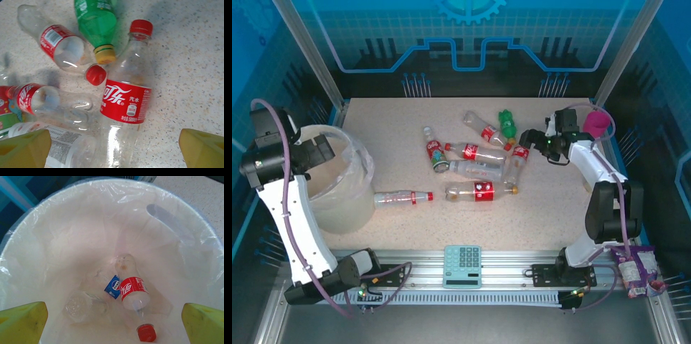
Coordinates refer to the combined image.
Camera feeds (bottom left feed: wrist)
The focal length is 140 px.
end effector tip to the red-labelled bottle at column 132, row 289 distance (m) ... 0.20
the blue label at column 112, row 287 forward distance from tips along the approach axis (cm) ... 23
